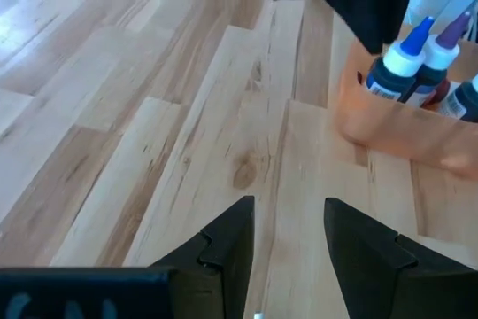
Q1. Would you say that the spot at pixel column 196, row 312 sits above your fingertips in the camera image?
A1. no

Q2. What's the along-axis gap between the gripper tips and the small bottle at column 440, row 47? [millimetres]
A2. 139 millimetres

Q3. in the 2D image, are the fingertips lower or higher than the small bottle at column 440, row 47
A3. lower

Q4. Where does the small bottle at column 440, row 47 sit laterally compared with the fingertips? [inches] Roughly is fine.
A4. right by 5 inches

